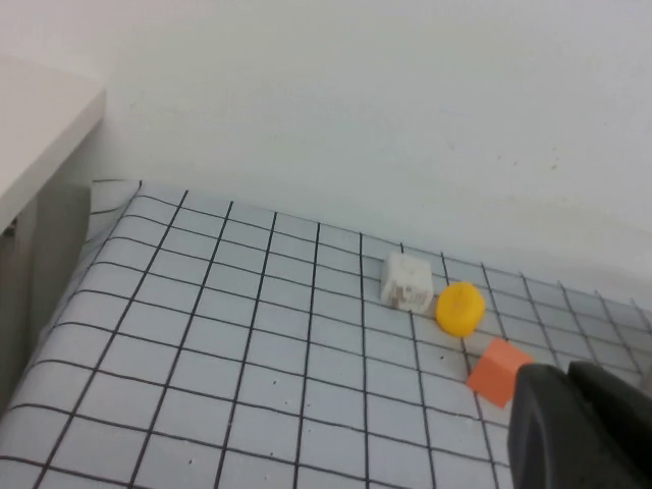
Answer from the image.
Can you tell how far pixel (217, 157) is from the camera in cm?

about 65.9 cm

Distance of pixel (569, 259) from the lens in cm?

about 72.7 cm

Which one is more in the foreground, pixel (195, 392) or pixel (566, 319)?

pixel (195, 392)

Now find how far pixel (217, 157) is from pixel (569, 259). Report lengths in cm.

about 42.3 cm

